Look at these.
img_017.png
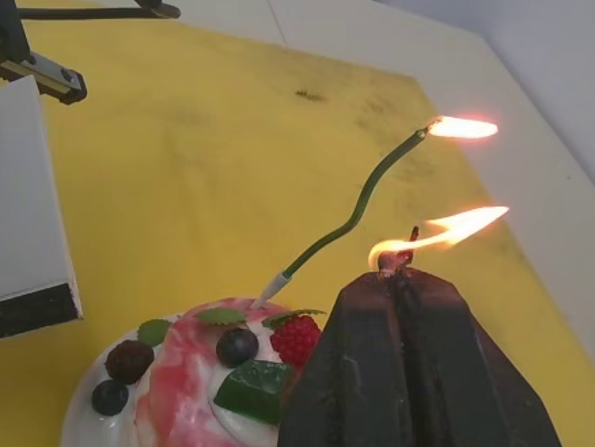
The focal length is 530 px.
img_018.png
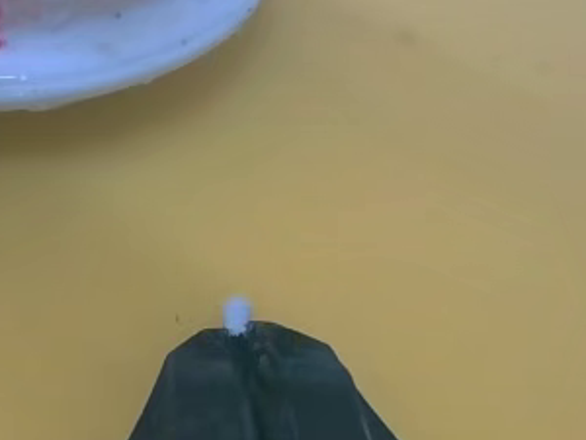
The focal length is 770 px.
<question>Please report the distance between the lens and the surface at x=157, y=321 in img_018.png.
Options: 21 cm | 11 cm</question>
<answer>11 cm</answer>
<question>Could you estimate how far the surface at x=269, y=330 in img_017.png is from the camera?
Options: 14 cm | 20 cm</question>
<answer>20 cm</answer>
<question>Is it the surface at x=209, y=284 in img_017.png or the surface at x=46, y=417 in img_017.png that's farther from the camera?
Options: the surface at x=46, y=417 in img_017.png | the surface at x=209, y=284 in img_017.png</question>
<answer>the surface at x=209, y=284 in img_017.png</answer>
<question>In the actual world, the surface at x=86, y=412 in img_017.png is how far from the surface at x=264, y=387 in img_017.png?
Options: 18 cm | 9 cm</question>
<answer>9 cm</answer>
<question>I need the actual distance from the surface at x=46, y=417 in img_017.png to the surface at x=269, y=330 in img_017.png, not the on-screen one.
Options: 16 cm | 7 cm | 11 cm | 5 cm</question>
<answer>11 cm</answer>
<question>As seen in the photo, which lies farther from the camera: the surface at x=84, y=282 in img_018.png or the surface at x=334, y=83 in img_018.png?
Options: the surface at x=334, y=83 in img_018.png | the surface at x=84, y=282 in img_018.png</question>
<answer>the surface at x=334, y=83 in img_018.png</answer>
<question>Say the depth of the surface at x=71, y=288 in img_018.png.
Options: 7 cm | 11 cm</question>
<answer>11 cm</answer>
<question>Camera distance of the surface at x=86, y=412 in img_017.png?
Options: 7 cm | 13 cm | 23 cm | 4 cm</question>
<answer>23 cm</answer>
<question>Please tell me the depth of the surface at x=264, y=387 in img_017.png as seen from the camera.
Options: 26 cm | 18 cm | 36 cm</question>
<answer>18 cm</answer>
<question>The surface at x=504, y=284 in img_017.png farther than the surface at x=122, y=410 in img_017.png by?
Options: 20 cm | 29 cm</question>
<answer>20 cm</answer>
